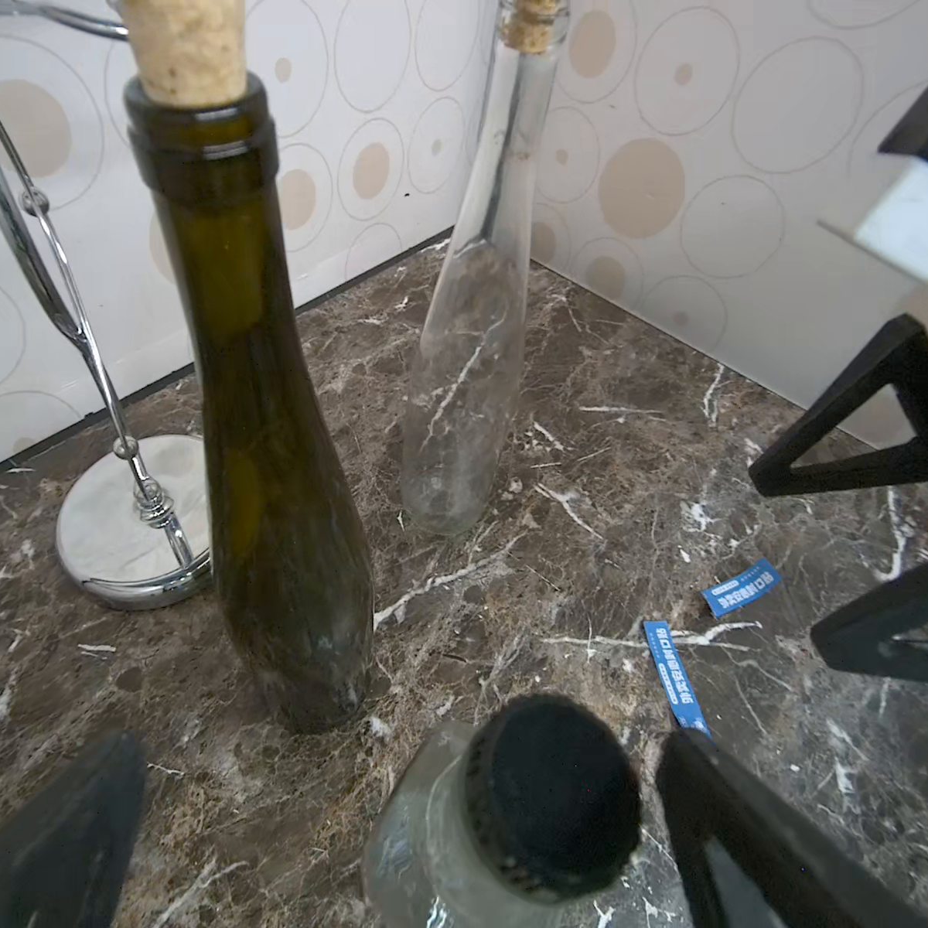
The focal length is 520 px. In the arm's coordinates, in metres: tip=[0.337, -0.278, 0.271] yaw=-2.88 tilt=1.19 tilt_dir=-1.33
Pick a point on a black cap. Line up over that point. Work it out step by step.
Black cap: pixel (551, 792)
Going straight down, the gripper lands at: (377, 885)
Gap right in the picture: about 0.024 m
Gap up in the picture: about -0.007 m, ignoring height (the point only appears above the landing spot because of the viewpoint)
Picture right, in the arm's axes = (cos(yaw), sin(yaw)) = (cos(-2.88), sin(-2.88)) = (-0.966, -0.259)
Picture up, in the arm's axes = (-sin(yaw), cos(yaw)) = (0.259, -0.966)
Move = gap right * picture right + gap up * picture up = 0.024 * (-0.966, -0.259) + (-0.007) * (0.259, -0.966) = (-0.025, 0.001) m
New position = tip + move = (0.337, -0.278) + (-0.025, 0.001) = (0.312, -0.277) m
Length of the move = sqrt((-0.025)^2 + 0.001^2) = 0.025 m
Lined up to begin with (within 0.02 m)? 0.025 >= 0.02, so no
